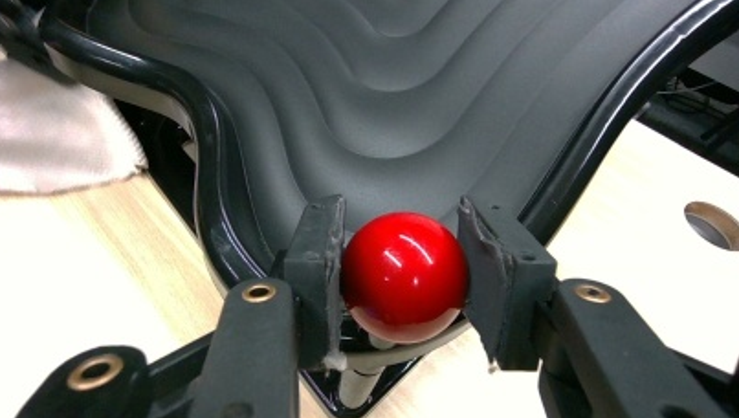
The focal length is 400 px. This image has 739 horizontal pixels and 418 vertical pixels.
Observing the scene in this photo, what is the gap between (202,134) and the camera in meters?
0.155

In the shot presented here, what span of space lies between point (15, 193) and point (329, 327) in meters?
0.285

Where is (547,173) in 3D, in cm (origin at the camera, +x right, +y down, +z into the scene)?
(6.0, -1.2, 13.4)

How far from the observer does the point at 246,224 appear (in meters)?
0.141

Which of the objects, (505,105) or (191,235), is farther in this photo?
(191,235)

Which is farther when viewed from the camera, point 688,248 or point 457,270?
point 688,248

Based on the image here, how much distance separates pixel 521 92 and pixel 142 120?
0.270 m

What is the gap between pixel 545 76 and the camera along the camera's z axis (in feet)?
0.482

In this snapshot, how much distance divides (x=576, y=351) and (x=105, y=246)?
26.4cm

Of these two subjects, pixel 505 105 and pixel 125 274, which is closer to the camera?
pixel 505 105

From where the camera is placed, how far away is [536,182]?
0.135m

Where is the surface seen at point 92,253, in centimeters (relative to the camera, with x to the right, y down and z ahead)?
(-16.7, 2.7, 23.7)

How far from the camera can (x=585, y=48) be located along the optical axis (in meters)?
0.146

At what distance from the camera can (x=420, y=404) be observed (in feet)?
0.695

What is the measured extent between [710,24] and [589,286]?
0.129 m

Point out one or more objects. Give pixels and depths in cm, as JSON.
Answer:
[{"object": "red knob", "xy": [404, 275], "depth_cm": 9.0}]

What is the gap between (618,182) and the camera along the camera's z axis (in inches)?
13.52

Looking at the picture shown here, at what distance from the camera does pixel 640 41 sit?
14.0 centimetres
